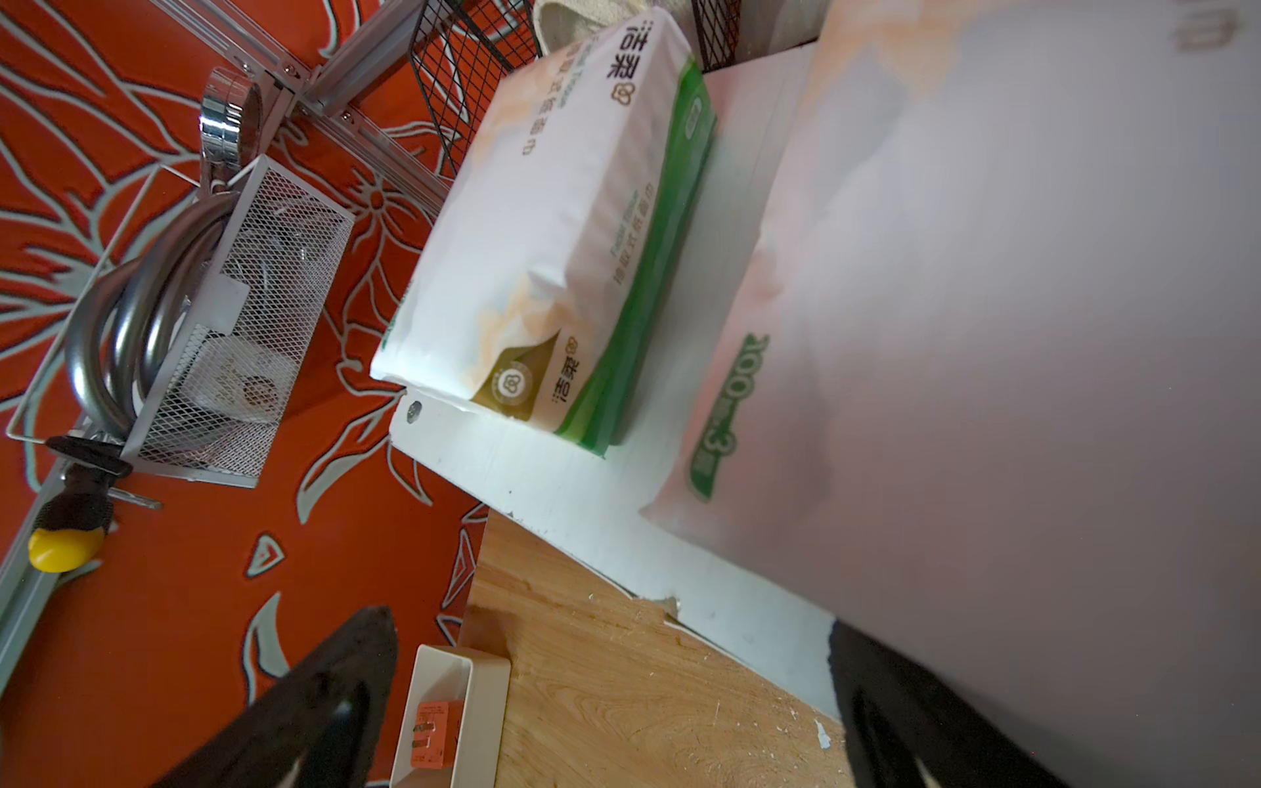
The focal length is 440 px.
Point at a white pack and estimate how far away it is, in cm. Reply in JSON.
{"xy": [519, 329], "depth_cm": 12.3}
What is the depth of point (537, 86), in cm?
16.1
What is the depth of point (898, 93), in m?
0.081
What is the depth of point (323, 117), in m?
0.524
